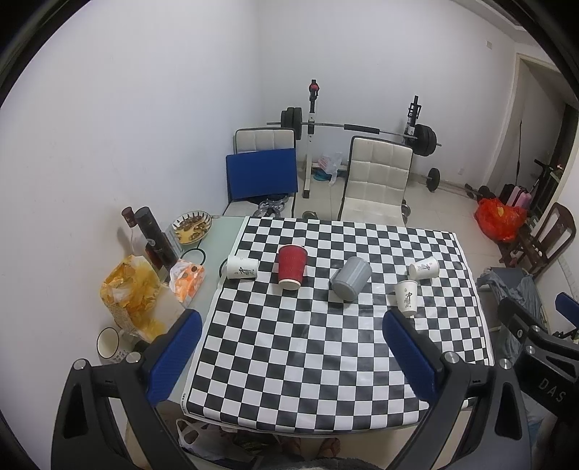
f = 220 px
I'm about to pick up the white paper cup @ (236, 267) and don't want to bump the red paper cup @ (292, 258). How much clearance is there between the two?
2.5 inches.
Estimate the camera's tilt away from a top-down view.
45 deg.
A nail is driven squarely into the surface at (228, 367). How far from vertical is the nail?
0 deg.
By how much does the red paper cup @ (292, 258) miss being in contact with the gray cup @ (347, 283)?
3.1 inches.
